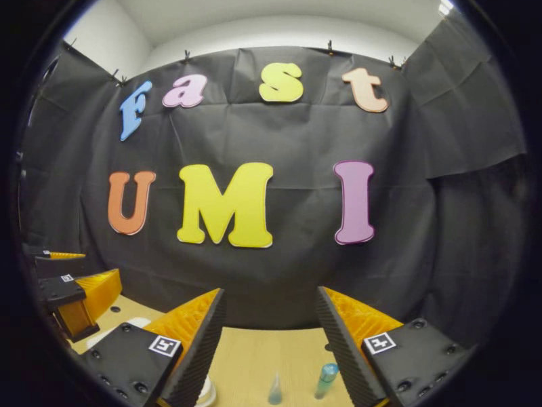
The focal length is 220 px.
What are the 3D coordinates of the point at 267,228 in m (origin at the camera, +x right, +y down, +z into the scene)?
(-0.010, 0.098, 0.762)

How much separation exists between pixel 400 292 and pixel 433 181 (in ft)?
1.918

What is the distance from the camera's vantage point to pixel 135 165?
3.033ft

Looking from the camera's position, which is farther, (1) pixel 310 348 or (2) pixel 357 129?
(2) pixel 357 129

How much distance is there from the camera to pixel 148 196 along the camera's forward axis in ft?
2.881

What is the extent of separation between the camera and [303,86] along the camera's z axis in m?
0.851

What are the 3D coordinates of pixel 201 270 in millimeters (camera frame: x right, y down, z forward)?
(-260, 286, 771)

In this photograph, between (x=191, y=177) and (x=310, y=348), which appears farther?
(x=191, y=177)

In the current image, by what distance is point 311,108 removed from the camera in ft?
2.745

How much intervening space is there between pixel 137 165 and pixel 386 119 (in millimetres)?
1165

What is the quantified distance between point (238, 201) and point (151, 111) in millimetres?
766

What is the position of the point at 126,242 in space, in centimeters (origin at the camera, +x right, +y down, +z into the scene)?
(-68.8, 20.4, 87.9)

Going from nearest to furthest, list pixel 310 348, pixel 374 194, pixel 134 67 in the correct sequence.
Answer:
pixel 310 348 → pixel 374 194 → pixel 134 67

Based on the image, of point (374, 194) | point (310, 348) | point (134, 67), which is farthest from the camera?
point (134, 67)

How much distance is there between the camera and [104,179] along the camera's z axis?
955 millimetres

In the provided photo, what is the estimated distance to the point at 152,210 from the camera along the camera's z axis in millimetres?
862

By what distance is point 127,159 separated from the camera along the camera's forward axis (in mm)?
943

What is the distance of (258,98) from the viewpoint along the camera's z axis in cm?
85.7

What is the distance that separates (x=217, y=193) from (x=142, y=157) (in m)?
0.483

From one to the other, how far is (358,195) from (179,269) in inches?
29.64

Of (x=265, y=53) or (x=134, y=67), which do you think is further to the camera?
(x=134, y=67)

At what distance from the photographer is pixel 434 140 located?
81.1 cm

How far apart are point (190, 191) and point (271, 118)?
46.1 cm
